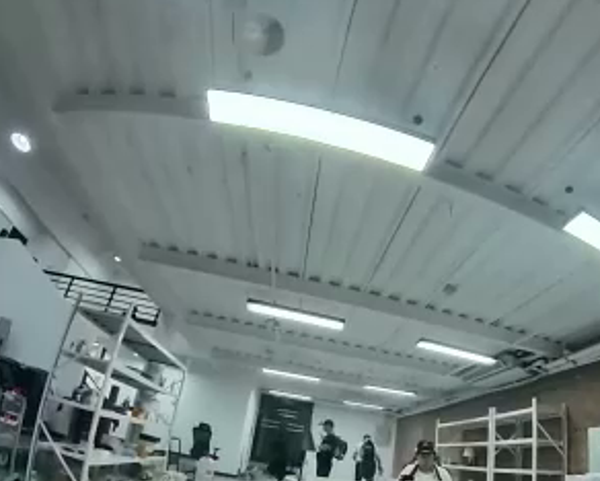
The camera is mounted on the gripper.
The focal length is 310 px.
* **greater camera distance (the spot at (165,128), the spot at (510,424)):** the spot at (510,424)
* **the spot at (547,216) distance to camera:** 1.90 m
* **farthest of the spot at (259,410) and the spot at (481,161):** the spot at (259,410)
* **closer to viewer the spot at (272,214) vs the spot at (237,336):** the spot at (272,214)
